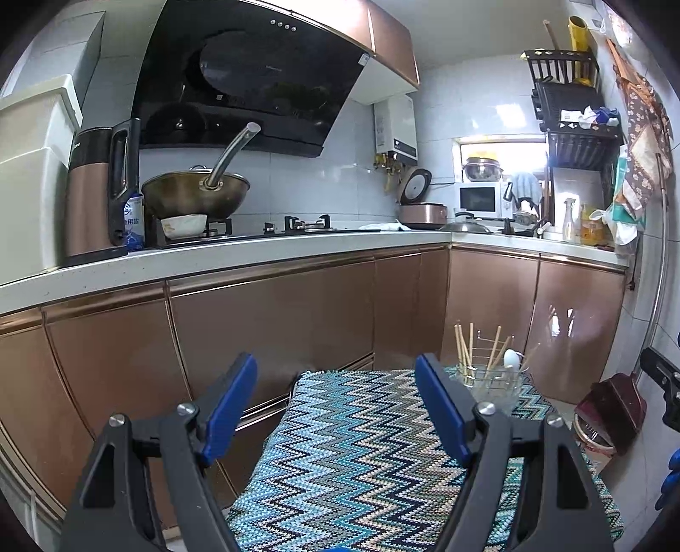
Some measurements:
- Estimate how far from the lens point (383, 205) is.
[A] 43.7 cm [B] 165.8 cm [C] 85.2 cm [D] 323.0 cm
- B
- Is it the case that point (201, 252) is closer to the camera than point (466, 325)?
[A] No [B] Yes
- B
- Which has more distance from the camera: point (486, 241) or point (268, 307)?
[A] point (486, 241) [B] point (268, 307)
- A
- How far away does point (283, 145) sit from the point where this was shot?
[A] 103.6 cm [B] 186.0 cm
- A
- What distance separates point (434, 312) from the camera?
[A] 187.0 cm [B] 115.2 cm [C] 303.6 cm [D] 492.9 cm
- B
